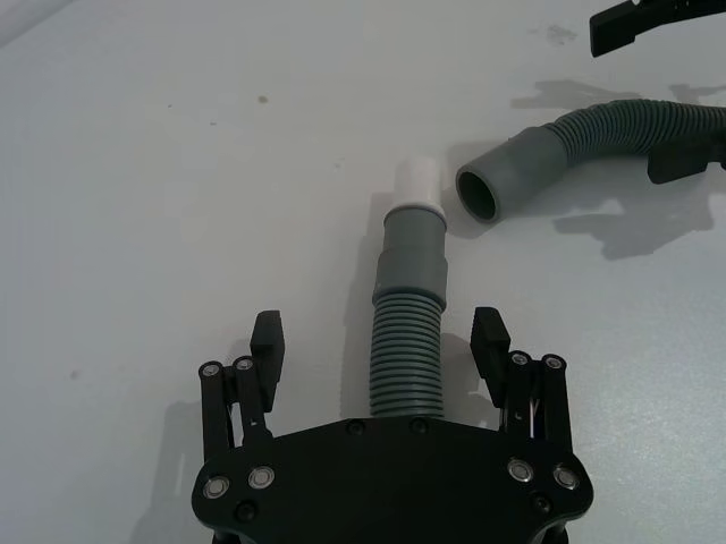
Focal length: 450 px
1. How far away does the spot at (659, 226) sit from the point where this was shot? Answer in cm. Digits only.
19.6
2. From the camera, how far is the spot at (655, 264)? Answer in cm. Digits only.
18.3
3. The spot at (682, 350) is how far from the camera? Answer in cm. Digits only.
16.0
